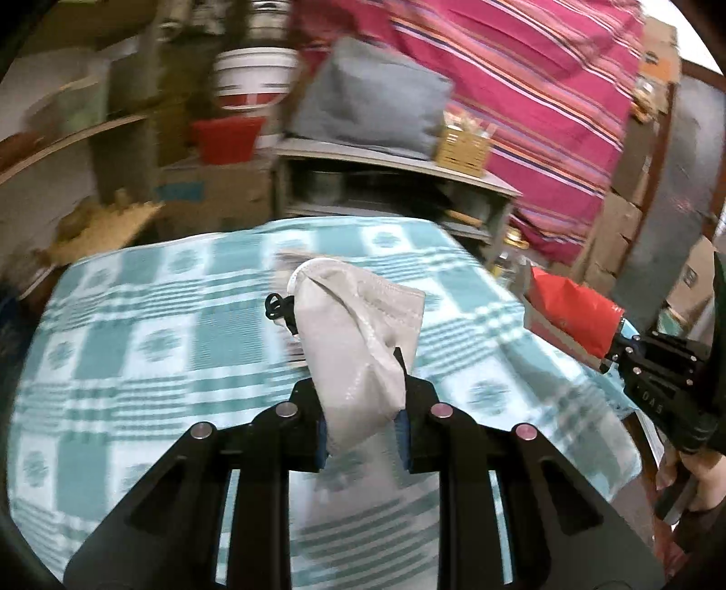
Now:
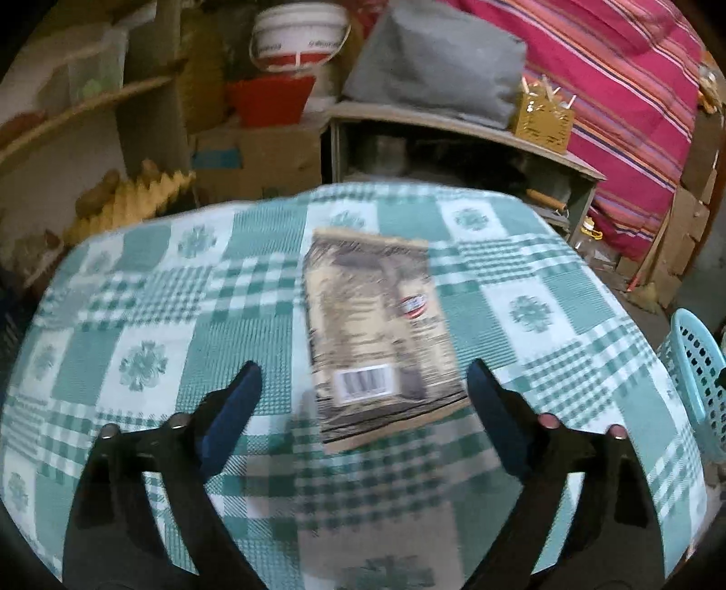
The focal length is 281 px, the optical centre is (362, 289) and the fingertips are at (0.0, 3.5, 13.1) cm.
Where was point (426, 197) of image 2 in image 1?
[352, 225]
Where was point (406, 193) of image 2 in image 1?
[338, 223]
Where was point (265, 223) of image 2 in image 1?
[237, 248]
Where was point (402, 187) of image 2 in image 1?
[335, 218]
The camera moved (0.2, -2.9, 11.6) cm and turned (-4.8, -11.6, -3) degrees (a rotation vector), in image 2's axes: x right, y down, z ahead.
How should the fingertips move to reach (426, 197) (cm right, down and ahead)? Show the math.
Match in image 1: (352, 225)
Lens distortion: too large to triangulate
Estimated depth: about 33.5 cm
Right of the camera: about 8.0 cm
Down from the camera: about -11.5 cm
Offset = (right, down, depth) - fingertips = (8.0, -11.5, 33.5) - (0.0, 3.5, 13.1) = (8.0, -15.0, 20.4) cm
Between the fingers? no
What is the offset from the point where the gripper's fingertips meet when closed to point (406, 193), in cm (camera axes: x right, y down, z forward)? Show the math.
Match in image 1: (338, 223)
Lens distortion: small
Without the rotation = (338, 223) rotated by (4.8, 11.6, 3) degrees = (399, 197)
Parallax in x = 399 - 406 = -7 px, too small to triangulate
Estimated depth: about 33.1 cm
Right of the camera: about 5.4 cm
Down from the camera: about -11.8 cm
Offset = (right, down, depth) - fingertips = (5.4, -11.8, 33.1) - (0.0, 3.5, 13.1) = (5.4, -15.3, 20.0) cm
Between the fingers? no
